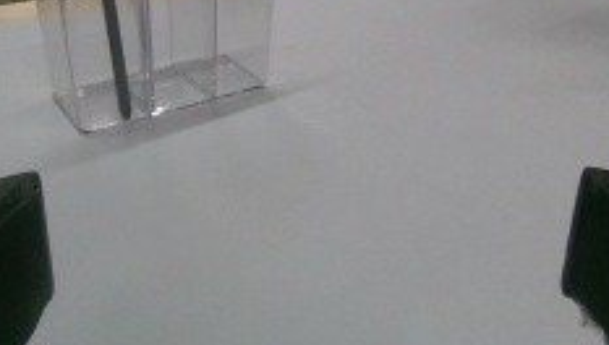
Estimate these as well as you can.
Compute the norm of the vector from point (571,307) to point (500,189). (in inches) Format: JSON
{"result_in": 3.1}
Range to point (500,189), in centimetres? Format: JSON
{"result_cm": 30.5}
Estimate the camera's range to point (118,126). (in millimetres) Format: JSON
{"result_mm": 317}
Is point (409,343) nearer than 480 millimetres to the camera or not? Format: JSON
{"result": true}
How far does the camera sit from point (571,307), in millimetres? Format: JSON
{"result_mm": 242}
